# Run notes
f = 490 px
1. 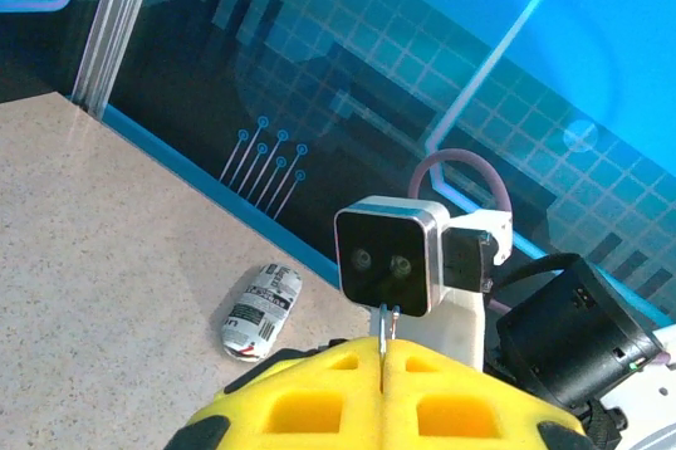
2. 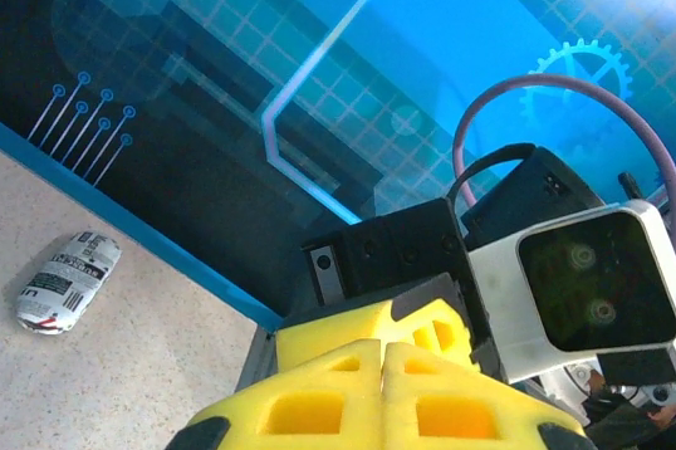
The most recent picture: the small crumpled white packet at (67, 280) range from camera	527 mm
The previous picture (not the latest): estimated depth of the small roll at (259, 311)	573 mm
